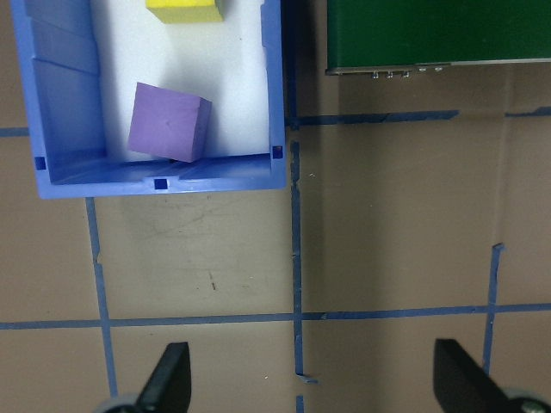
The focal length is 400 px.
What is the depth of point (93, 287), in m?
0.49
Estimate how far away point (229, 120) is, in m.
0.41
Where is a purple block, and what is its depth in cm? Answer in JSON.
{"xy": [169, 118], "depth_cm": 35.8}
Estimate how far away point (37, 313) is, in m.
0.50
